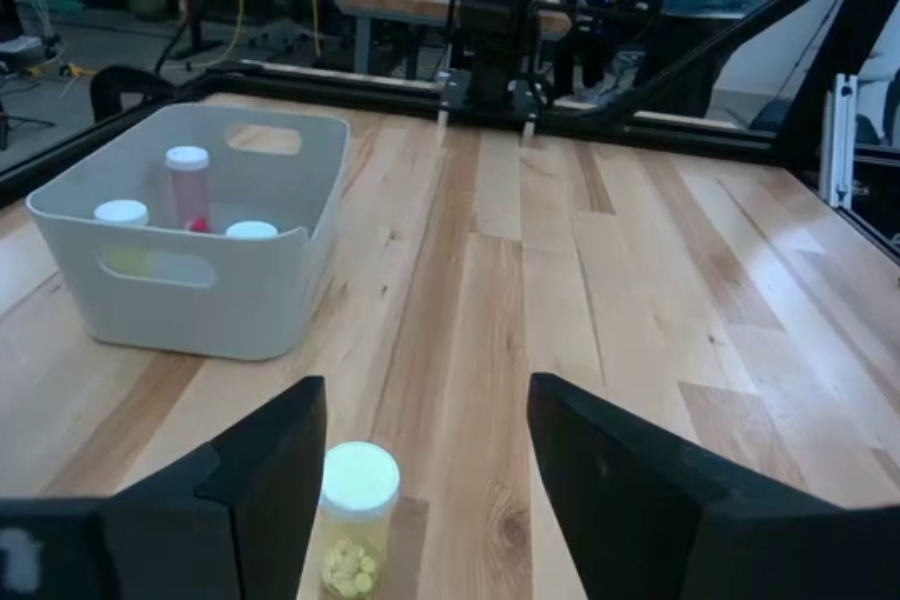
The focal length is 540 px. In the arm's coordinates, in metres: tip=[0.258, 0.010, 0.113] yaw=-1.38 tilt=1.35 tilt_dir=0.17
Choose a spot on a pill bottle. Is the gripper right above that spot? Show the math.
Pill bottle: pixel (359, 482)
Where the gripper would land: below the picture
Gap right in the picture ≈ -0.012 m
Gap up in the picture ≈ 0.037 m
Picture right, in the arm's axes = (cos(yaw), sin(yaw)) = (cos(-1.38), sin(-1.38)) = (0.190, -0.982)
Picture up, in the arm's axes = (-sin(yaw), cos(yaw)) = (0.982, 0.190)
Move = gap right · picture right + gap up · picture up = -0.012 · (0.190, -0.982) + 0.037 · (0.982, 0.190) = (0.034, 0.019) m
New position = tip + move = (0.258, 0.010) + (0.034, 0.019) = (0.292, 0.029) m
Distance to move = √(0.034² + 0.019²) = 0.039 m
Lined up (within 0.02 m)? 0.039 ≥ 0.02, so no
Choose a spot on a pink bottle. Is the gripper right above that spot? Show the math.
Pink bottle: pixel (185, 157)
Where the gripper would land: below the picture
Gap right in the picture ≈ -0.143 m
Gap up in the picture ≈ 0.281 m
Picture right, in the arm's axes = (cos(yaw), sin(yaw)) = (cos(-1.38), sin(-1.38)) = (0.190, -0.982)
Picture up, in the arm's axes = (-sin(yaw), cos(yaw)) = (0.982, 0.190)
Move = gap right · picture right + gap up · picture up = -0.143 · (0.190, -0.982) + 0.281 · (0.982, 0.190) = (0.249, 0.194) m
New position = tip + move = (0.258, 0.010) + (0.249, 0.194) = (0.507, 0.204) m
Distance to move = √(0.249² + 0.194²) = 0.316 m
Lined up (within 0.02 m)? 0.316 ≥ 0.02, so no
